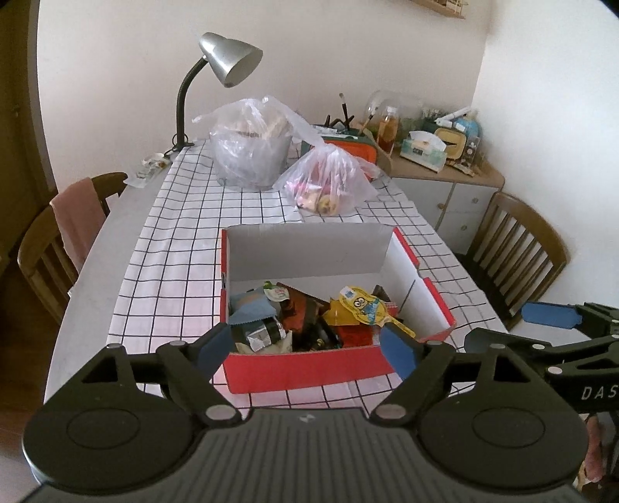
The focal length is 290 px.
(1) The snacks at (309, 317) closer than the box at (309, 367)? Yes or no?
Solution: No.
(2) the depth at pixel (315, 404)? Round it. Spell it out.
Solution: Thirty-two centimetres.
(3) Which is nearer to us in this shot, pixel (91, 409) or the cloth at (185, 247)?
Solution: Pixel (91, 409).
(4) What depth does the camera see pixel (491, 256) at? Round it. Spell it out.
Solution: One hundred three centimetres.
(5) Let me know the depth of pixel (287, 153). Round it. Spell it out.
Solution: Sixty-nine centimetres.
